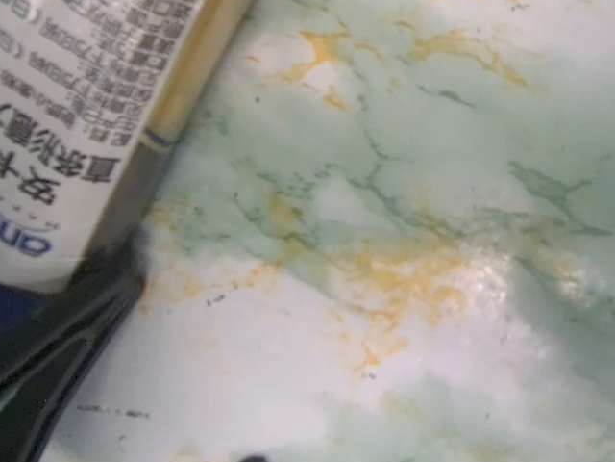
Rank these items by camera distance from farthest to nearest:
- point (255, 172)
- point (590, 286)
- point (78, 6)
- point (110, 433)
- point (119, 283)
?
point (110, 433) > point (119, 283) > point (255, 172) > point (78, 6) > point (590, 286)

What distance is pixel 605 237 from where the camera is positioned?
11.1 centimetres

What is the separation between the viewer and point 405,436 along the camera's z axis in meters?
0.153

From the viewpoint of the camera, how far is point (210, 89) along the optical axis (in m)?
0.165

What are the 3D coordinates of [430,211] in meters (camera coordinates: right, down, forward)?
(0.025, -0.003, 0.135)

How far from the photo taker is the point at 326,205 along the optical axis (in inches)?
5.98

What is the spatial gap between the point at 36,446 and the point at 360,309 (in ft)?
0.282

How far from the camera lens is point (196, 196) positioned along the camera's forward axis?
176mm

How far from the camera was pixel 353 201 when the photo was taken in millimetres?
147

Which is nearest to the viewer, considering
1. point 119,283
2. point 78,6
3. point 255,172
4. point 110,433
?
point 78,6

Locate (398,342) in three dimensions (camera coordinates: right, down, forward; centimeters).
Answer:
(2.0, 2.2, 14.8)

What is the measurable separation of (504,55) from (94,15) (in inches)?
3.00

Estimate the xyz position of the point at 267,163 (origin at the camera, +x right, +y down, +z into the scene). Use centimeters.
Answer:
(-0.8, -1.5, 16.0)

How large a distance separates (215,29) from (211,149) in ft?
0.106

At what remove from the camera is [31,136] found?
16.1 cm

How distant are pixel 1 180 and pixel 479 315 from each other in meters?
0.103

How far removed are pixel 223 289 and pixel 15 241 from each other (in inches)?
1.66

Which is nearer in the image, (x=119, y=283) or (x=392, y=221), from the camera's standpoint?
(x=392, y=221)

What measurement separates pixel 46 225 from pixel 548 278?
0.109 m

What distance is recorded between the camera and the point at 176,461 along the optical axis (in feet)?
0.664

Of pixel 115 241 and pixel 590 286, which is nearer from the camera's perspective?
pixel 590 286

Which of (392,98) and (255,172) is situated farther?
(255,172)

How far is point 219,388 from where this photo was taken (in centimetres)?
18.6
